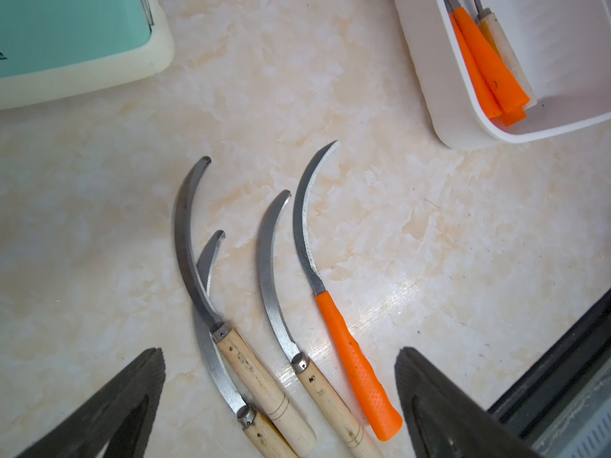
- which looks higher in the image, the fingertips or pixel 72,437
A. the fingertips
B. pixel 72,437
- A. the fingertips
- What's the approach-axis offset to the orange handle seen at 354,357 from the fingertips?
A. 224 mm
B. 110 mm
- B. 110 mm
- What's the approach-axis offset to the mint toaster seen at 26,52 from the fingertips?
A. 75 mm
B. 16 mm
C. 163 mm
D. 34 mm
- C. 163 mm
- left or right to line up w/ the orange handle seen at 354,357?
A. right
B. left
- A. right
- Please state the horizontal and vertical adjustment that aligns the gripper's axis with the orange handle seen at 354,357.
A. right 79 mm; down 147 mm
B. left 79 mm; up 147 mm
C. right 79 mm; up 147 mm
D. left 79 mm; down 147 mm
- A. right 79 mm; down 147 mm
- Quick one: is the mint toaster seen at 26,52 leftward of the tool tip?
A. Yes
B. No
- A. Yes
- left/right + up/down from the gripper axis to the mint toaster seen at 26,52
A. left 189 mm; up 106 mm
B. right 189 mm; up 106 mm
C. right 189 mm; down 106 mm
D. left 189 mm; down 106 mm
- A. left 189 mm; up 106 mm
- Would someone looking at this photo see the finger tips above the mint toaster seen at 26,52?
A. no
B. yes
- A. no
